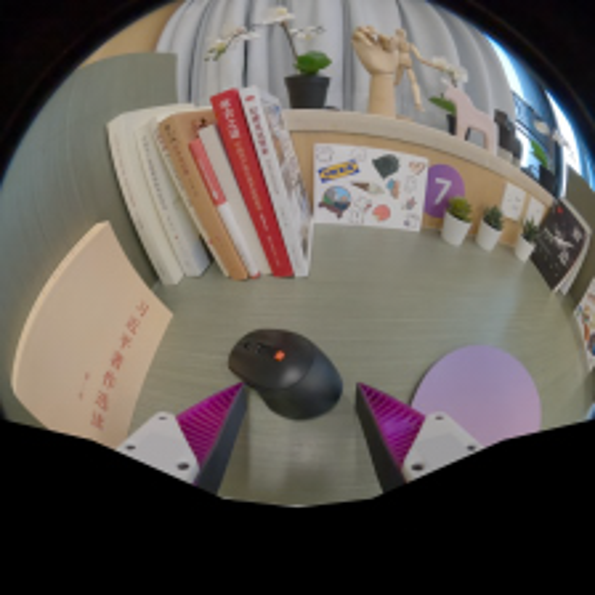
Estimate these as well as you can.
* **the spot at pixel (136, 240) range from camera:** 10.1 inches
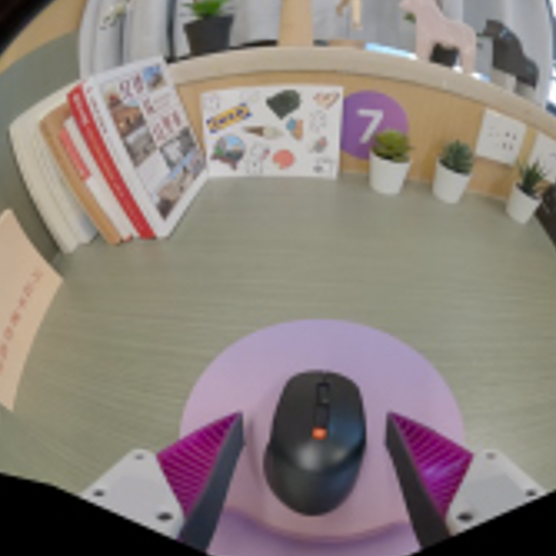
* **the spot at pixel (148, 264) range from camera:** 13.4 inches
